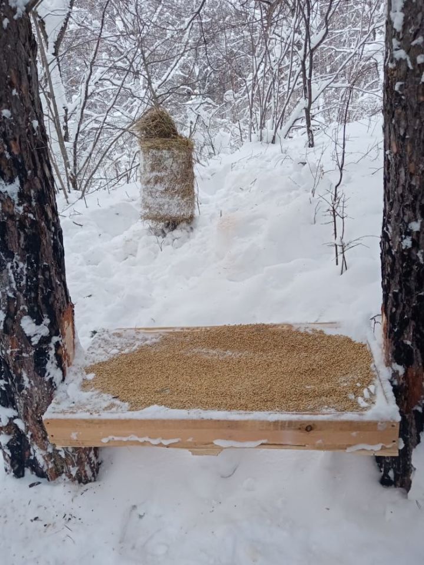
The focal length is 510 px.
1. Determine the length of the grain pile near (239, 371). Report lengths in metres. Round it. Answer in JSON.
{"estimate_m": 1.3}
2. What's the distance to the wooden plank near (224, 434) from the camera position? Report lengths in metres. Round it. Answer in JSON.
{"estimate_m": 2.0}
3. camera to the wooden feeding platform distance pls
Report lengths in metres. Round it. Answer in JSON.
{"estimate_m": 2.1}
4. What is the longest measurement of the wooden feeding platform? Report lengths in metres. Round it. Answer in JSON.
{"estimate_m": 1.4}
